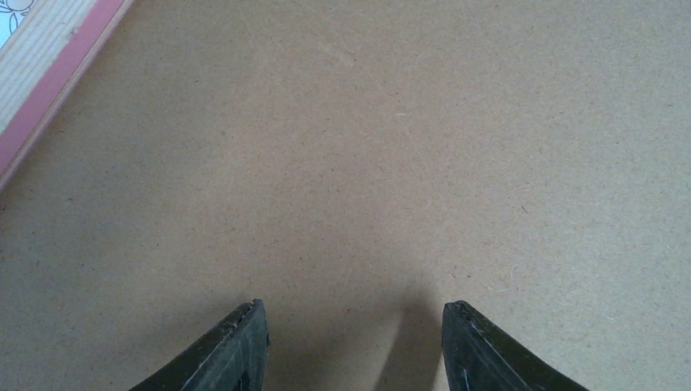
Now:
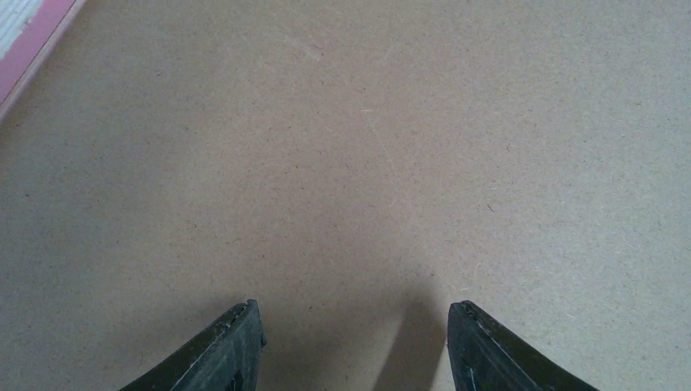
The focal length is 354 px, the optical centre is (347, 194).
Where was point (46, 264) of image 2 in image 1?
[88, 267]
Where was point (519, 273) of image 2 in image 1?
[555, 275]
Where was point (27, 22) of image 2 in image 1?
[73, 32]
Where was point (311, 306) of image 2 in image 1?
[349, 309]
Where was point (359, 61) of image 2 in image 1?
[391, 66]
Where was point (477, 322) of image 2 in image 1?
on the gripper
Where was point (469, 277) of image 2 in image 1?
[506, 279]
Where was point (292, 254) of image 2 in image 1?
[330, 256]
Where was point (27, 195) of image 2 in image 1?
[70, 200]
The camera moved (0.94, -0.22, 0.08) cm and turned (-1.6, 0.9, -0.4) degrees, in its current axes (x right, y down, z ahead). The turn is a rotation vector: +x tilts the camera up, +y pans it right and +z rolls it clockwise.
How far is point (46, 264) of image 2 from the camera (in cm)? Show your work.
In image 1: (88, 267)
Lens distortion: small
Corrected for the turn = (88, 267) rotated by (1.6, -0.9, 0.4) degrees = (80, 256)
Disparity in x = 80 - 46 = 34 px
Pixels from centre = 80 - 347 = -267 px
Depth = (focal length × move right - pixels from centre × move ahead) / disparity = (354 × 0.94 - (-267) × 0.08) / 34 = (332.76 - (-21.36)) / 34 = 354.12 / 34 = 10.4 cm
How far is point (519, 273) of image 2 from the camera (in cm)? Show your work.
In image 1: (555, 275)
Lens distortion: small
Corrected for the turn = (555, 275) rotated by (1.6, -0.9, 0.4) degrees = (546, 265)
Disparity in x = 546 - 519 = 27 px
Pixels from centre = 546 - 347 = 199 px
Depth = (focal length × move right - pixels from centre × move ahead) / disparity = (354 × 0.94 - 199 × 0.08) / 27 = (332.76 - 15.92) / 27 = 316.84 / 27 = 11.7 cm
